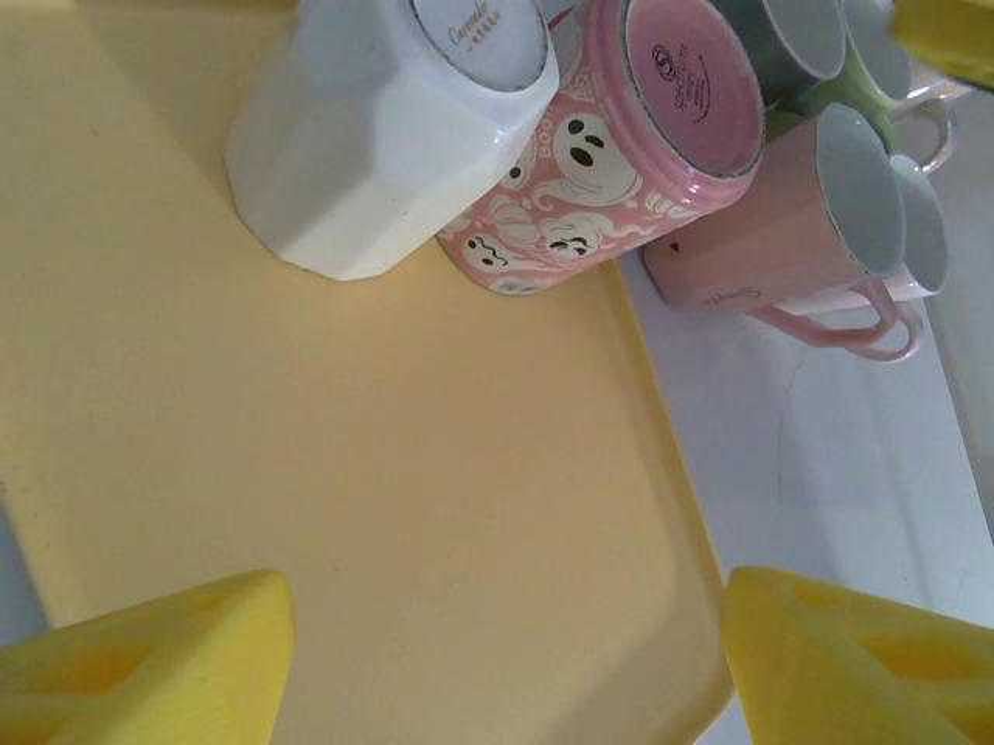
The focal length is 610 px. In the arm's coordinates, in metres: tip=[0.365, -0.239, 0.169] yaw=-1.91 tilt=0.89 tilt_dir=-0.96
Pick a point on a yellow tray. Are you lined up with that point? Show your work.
Yellow tray: pixel (451, 457)
Spot straight below the gripper: (263, 557)
Offset right in the picture ~ 0.075 m
Offset up in the picture ~ 0.038 m
Picture right, in the arm's axes = (cos(yaw), sin(yaw)) = (cos(-1.91), sin(-1.91)) = (-0.333, -0.943)
Picture up, in the arm's axes = (-sin(yaw), cos(yaw)) = (0.943, -0.333)
Move = offset right * picture right + offset up * picture up = 0.075 * (-0.333, -0.943) + 0.038 * (0.943, -0.333) = (0.011, -0.083) m
New position = tip + move = (0.365, -0.239) + (0.011, -0.083) = (0.376, -0.322) m
Length of the move = sqrt(0.011**2 + (-0.083)**2) = 0.084 m
Lined up (within 0.02 m)? 0.084 >= 0.02, so no
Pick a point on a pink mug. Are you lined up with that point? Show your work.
Pink mug: pixel (646, 143)
Spot straight below the gripper: (263, 557)
Offset right in the picture ~ 0.075 m
Offset up in the picture ~ 0.123 m
Picture right, in the arm's axes = (cos(yaw), sin(yaw)) = (cos(-1.91), sin(-1.91)) = (-0.333, -0.943)
Picture up, in the arm's axes = (-sin(yaw), cos(yaw)) = (0.943, -0.333)
Move = offset right * picture right + offset up * picture up = 0.075 * (-0.333, -0.943) + 0.123 * (0.943, -0.333) = (0.091, -0.112) m
New position = tip + move = (0.365, -0.239) + (0.091, -0.112) = (0.456, -0.351) m
Length of the move = sqrt(0.091**2 + (-0.112)**2) = 0.144 m
Lined up (within 0.02 m)? 0.144 >= 0.02, so no
